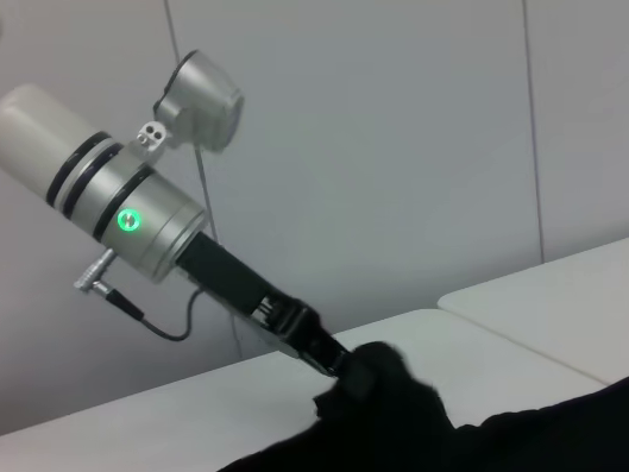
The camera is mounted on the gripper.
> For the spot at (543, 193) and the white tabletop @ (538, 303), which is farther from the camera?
the spot at (543, 193)
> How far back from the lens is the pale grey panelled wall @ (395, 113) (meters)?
approx. 0.806m
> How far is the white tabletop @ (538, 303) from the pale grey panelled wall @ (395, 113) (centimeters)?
approx. 25.6cm
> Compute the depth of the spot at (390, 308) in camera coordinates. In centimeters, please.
approx. 85.5cm
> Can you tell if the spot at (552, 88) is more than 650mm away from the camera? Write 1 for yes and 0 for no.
1
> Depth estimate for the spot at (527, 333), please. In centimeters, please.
approx. 68.3cm
